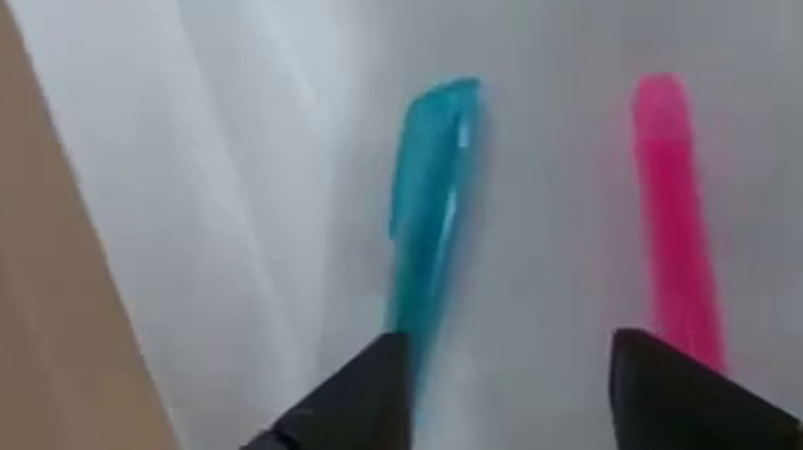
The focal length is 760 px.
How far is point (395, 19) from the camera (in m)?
0.15
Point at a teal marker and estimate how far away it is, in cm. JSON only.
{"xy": [442, 122], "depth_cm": 14.5}
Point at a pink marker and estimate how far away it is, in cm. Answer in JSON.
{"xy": [685, 308], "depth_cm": 15.8}
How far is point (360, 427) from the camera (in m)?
0.07
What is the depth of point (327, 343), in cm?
16.2
